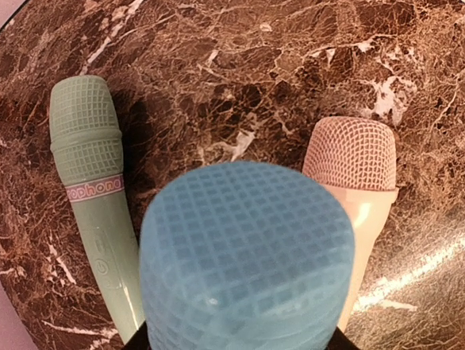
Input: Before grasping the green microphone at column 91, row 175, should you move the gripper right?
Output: no
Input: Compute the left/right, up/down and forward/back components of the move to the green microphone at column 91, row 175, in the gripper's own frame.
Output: left: 7.8 centimetres, up: 2.5 centimetres, forward: 5.6 centimetres
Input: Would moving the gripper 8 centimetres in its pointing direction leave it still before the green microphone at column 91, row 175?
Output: no
